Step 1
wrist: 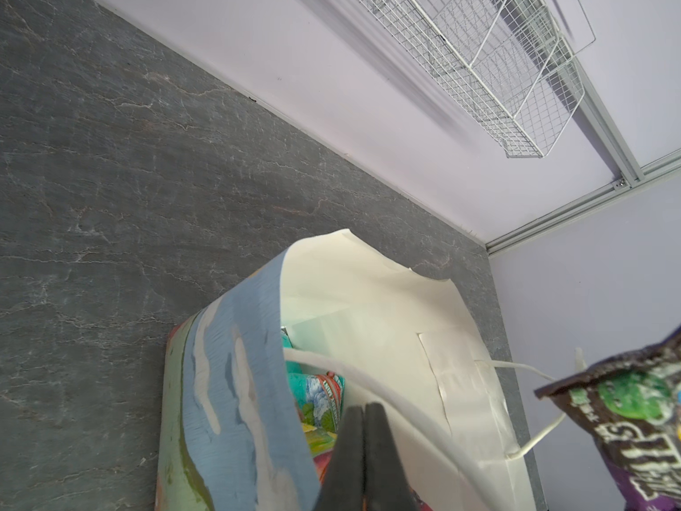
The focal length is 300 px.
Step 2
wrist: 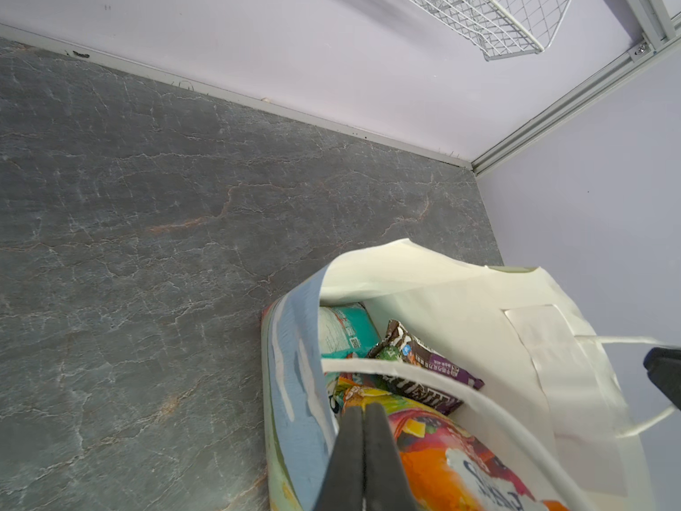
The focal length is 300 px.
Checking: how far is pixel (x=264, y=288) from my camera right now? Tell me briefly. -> Around 373 mm.
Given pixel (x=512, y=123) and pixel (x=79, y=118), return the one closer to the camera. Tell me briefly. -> Pixel (x=79, y=118), it seems.
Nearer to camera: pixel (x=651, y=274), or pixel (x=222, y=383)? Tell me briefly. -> Closer: pixel (x=222, y=383)
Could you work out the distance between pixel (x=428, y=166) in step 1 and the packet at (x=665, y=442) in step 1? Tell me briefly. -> Roughly 647 mm in a straight line.
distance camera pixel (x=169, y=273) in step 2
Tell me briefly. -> 326 mm or so.
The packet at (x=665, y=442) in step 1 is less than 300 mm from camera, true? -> yes
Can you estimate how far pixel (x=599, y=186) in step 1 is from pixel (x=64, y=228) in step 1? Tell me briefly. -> That's roughly 1038 mm.
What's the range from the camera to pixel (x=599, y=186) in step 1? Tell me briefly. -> Pixel (x=599, y=186) in step 1 sits about 733 mm away.
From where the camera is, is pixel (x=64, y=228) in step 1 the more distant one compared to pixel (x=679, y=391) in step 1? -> yes
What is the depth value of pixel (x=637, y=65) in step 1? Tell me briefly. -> I'd say 491 mm.
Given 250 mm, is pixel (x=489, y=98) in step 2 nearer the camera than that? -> no
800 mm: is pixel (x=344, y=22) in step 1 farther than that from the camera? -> no
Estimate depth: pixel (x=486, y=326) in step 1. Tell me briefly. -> That's 742 mm.
